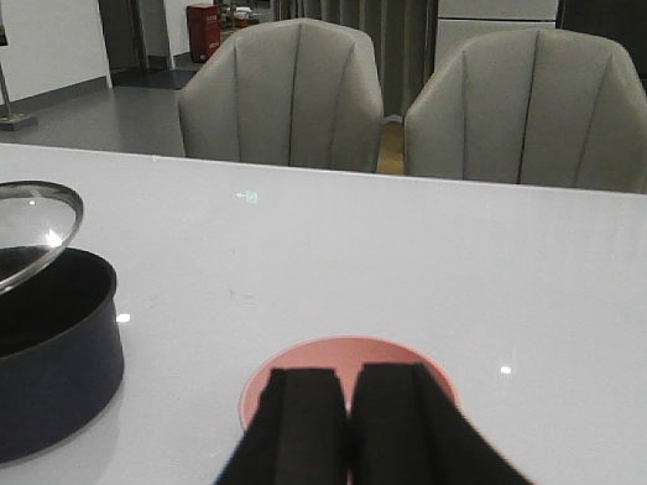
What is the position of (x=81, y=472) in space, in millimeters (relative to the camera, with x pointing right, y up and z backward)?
(-162, -154, -415)

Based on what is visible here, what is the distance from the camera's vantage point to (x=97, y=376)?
0.450m

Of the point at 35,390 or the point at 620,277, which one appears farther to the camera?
the point at 620,277

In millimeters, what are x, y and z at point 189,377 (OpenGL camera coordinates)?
(-109, -111, -501)

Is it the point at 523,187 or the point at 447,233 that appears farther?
the point at 523,187

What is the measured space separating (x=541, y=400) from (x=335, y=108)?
100.2 centimetres

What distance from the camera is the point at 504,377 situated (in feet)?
1.602

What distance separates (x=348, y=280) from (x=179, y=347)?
0.192m

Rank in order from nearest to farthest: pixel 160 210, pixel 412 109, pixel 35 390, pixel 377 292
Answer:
pixel 35 390, pixel 377 292, pixel 160 210, pixel 412 109

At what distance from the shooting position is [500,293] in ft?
1.989

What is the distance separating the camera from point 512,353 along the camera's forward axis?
0.519m

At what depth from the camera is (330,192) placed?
34.70 inches

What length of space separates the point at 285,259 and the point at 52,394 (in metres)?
0.318

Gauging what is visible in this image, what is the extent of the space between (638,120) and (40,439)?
3.656ft

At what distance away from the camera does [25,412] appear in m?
0.412

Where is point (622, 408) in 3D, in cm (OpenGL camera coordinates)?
(22.6, -12.5, -45.2)

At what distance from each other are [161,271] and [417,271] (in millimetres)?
281

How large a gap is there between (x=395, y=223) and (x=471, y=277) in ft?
0.532

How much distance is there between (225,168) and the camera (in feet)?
3.244

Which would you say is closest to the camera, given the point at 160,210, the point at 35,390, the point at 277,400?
the point at 277,400

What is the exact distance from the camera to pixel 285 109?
4.697 ft

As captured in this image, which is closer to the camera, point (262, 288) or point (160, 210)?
point (262, 288)

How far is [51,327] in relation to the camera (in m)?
0.553
